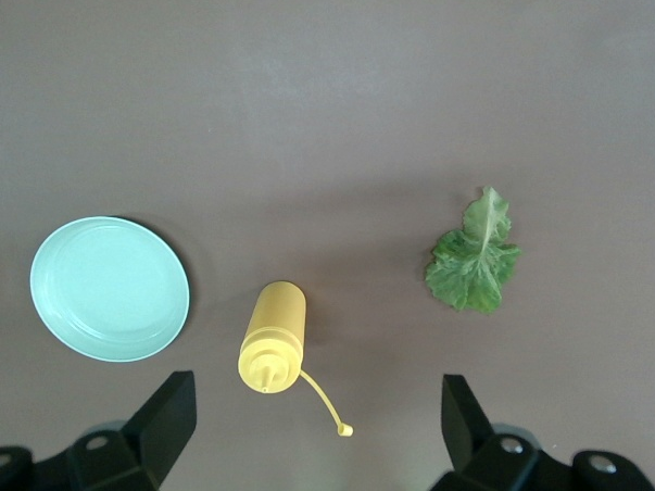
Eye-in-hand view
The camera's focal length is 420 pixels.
Q: Find: distance between gripper tips and the yellow squeeze bottle.
A. 0.25m B. 0.15m C. 0.05m D. 0.08m
A: A.
